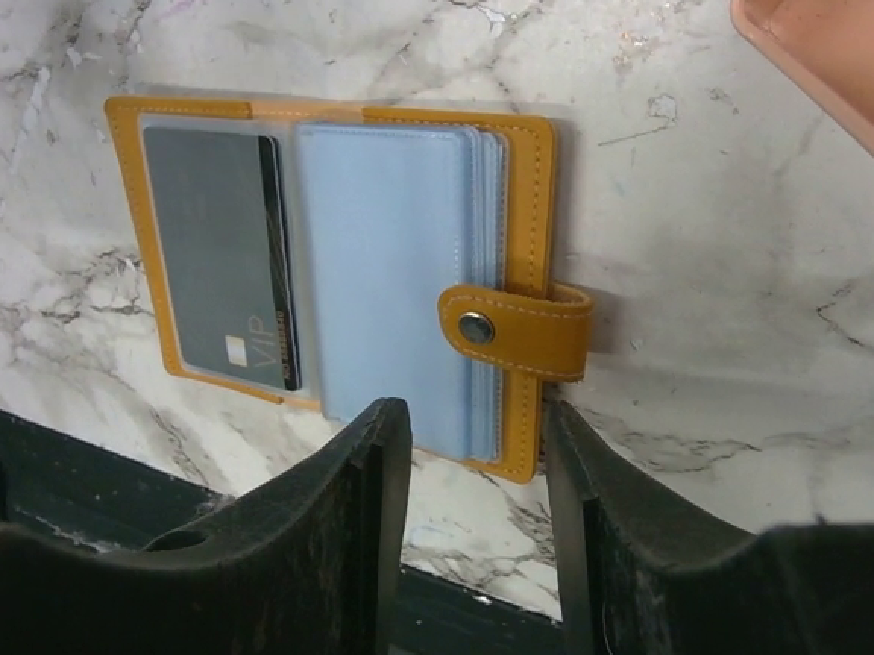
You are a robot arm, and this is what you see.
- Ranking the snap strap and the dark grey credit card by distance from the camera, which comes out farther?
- The more distant is the dark grey credit card.
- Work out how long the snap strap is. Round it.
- Estimated 4 cm.
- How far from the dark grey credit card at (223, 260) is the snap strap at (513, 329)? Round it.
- approx 11 cm
